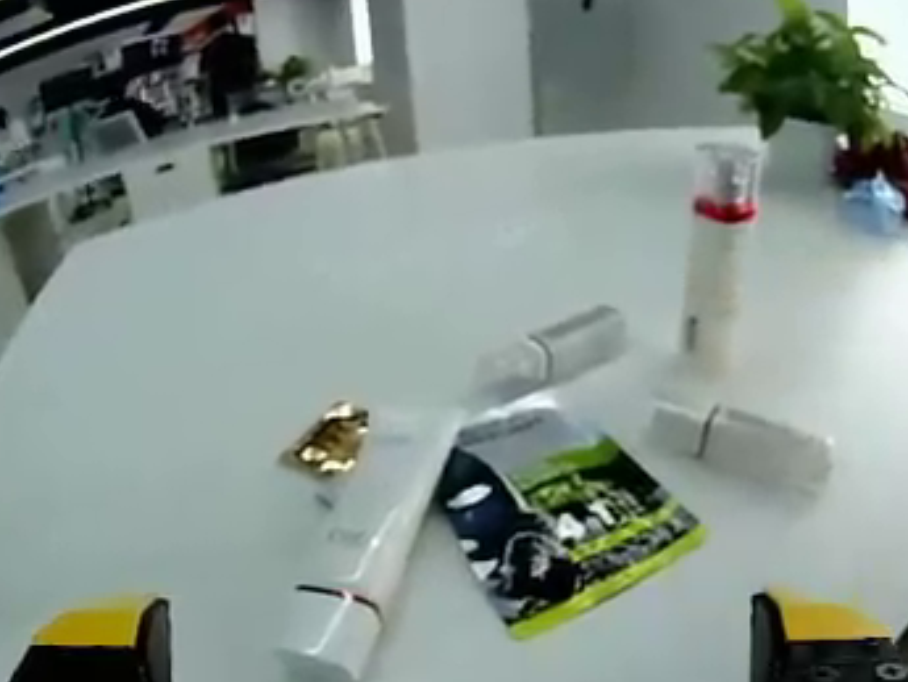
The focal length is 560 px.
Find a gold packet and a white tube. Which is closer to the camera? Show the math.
Gold packet: at (327, 448), depth ≈ 35.8 cm
White tube: at (356, 567), depth ≈ 24.3 cm
Comparison: 24.3 < 35.8
Closer to the camera: white tube
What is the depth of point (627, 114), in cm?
289.5
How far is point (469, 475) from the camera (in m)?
0.32
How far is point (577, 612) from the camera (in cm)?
24.1
